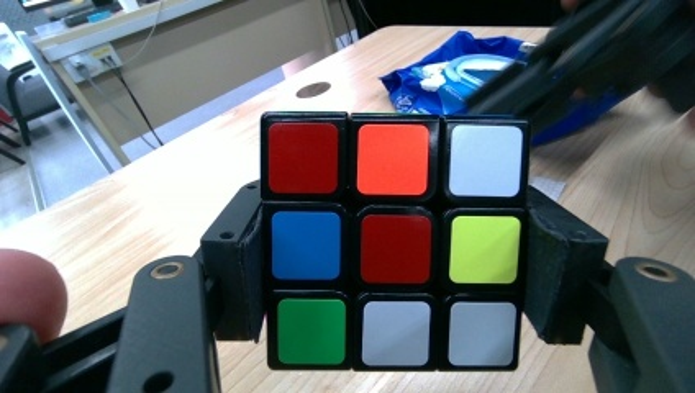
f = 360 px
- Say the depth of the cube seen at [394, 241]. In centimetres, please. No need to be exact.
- 8 centimetres
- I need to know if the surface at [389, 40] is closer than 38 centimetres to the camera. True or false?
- False
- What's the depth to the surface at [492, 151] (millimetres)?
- 80 millimetres
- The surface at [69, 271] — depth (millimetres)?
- 291 millimetres
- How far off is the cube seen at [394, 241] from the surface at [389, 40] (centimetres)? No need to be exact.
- 56 centimetres
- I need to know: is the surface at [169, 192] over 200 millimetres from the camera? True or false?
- True
